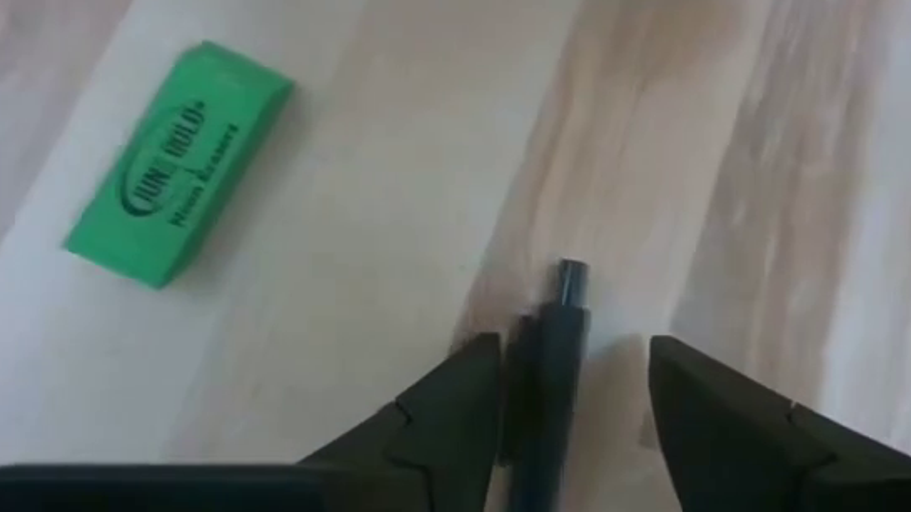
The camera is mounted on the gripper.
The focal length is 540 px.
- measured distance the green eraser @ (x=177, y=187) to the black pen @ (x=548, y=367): 0.08 m
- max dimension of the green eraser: 0.05 m
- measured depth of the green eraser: 0.10 m
